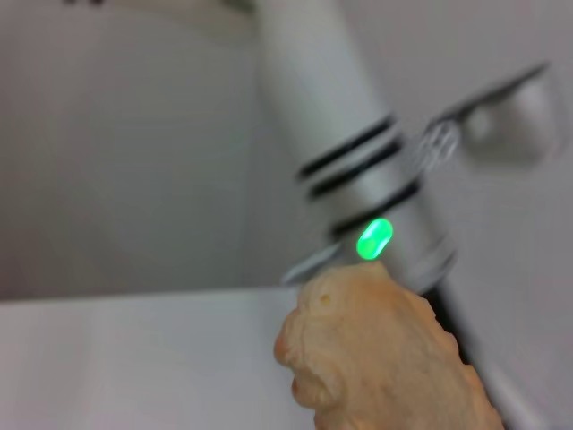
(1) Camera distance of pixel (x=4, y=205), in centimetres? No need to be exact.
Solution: The depth is 126 cm.
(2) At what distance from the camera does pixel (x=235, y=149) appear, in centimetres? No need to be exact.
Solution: Around 124 cm.
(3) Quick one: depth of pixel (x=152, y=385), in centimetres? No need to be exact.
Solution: Its depth is about 53 cm.
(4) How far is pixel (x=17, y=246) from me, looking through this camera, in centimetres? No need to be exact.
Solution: I'd estimate 131 cm.
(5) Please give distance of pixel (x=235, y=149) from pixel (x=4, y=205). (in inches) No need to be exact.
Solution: Straight line: 22 in.
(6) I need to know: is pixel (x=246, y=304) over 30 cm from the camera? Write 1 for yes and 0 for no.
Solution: 1
